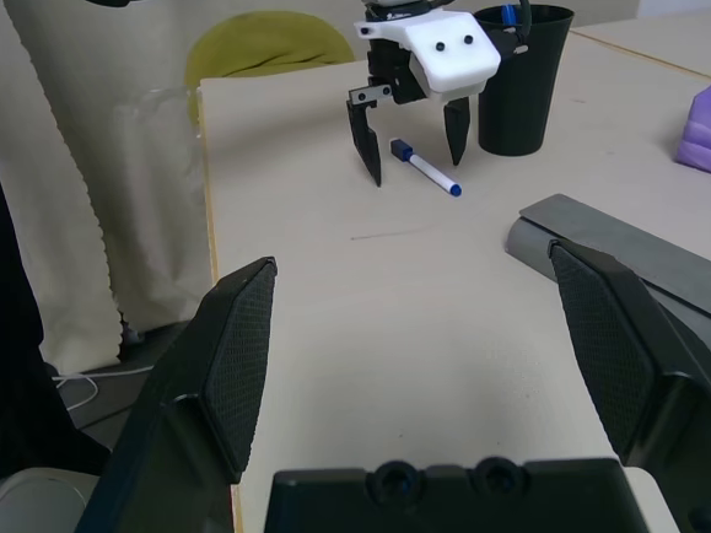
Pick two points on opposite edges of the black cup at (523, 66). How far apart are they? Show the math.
True size: about 13.3 cm
Opposite edges: (502, 155), (538, 5)
Size in pixels = sqrt((538 - 502)^2 + (155 - 5)^2) = 154 px
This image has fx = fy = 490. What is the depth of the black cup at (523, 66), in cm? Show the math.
Distance = focal length * true size / size in pixels = 490 * 13.3 / 154 = 42.3 cm
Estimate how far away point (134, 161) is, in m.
1.060
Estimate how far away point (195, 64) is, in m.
0.977
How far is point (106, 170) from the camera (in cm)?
105.1
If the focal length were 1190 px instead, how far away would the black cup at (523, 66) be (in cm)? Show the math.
Distance = focal length * true size / size in pixels = 1190 * 13.3 / 154 = 102.8 cm
